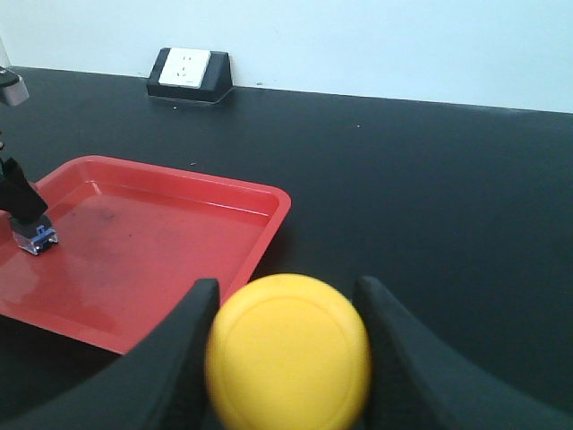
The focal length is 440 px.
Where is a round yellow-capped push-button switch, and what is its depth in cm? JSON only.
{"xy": [287, 366], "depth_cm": 8.5}
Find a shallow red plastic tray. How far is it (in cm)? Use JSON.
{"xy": [144, 228], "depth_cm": 54.3}
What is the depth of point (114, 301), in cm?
45.0
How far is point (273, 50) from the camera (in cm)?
85.8
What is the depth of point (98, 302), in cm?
45.0
